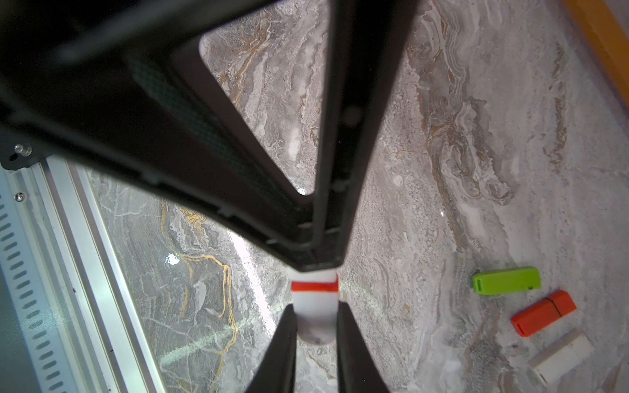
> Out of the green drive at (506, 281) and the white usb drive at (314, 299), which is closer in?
The white usb drive.
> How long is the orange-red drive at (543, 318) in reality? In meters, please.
0.057 meters.
